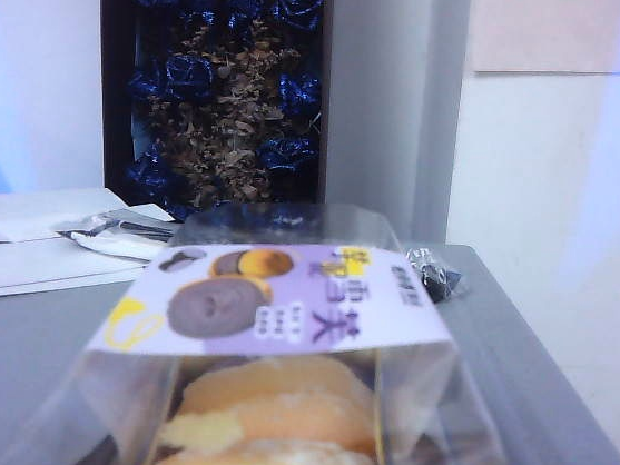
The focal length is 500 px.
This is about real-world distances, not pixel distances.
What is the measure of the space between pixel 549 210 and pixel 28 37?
61.0 centimetres

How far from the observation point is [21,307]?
0.23 meters

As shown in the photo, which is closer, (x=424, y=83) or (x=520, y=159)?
(x=520, y=159)

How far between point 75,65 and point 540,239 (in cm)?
55.6

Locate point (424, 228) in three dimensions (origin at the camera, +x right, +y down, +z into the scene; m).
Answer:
(0.126, -0.004, 0.554)

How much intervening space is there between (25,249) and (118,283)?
7.7 centimetres

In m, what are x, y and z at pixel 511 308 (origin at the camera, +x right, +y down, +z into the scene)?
(0.100, 0.038, 0.252)

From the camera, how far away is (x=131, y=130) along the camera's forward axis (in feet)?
1.70

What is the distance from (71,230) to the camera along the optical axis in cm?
30.7

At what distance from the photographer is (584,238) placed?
450 millimetres

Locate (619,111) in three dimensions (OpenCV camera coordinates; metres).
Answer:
(0.256, -0.100, 0.417)

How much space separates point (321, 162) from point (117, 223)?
0.23 metres

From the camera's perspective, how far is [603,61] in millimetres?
406

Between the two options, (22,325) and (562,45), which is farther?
(562,45)

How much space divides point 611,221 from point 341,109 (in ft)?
1.03

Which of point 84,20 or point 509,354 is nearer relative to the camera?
point 509,354

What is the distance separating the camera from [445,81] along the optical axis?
480mm

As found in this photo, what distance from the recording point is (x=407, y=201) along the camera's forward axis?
0.64 metres

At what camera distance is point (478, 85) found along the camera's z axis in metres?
0.42

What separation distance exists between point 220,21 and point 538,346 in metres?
0.44

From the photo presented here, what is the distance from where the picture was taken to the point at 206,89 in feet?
1.69

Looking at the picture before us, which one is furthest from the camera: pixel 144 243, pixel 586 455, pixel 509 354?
pixel 144 243

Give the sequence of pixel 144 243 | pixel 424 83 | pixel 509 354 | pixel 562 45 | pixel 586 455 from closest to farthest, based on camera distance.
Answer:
1. pixel 586 455
2. pixel 509 354
3. pixel 144 243
4. pixel 562 45
5. pixel 424 83
